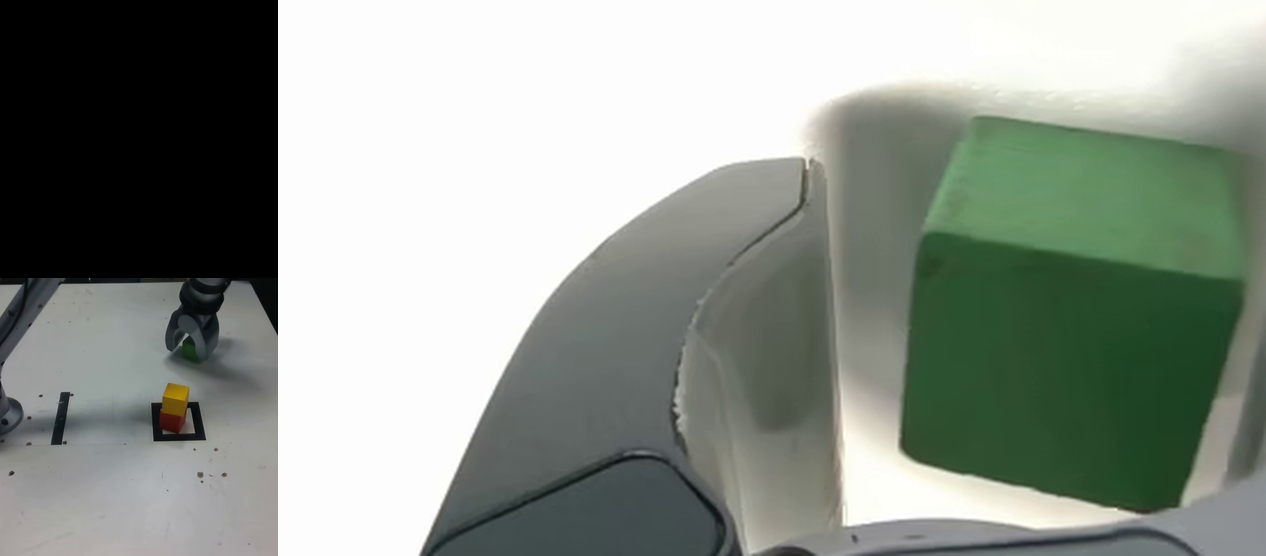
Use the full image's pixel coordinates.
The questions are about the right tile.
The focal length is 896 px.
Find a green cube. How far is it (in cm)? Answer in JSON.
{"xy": [1076, 307], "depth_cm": 10.8}
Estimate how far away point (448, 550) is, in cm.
6.9
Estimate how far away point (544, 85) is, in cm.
16.5
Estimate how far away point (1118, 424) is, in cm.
11.3
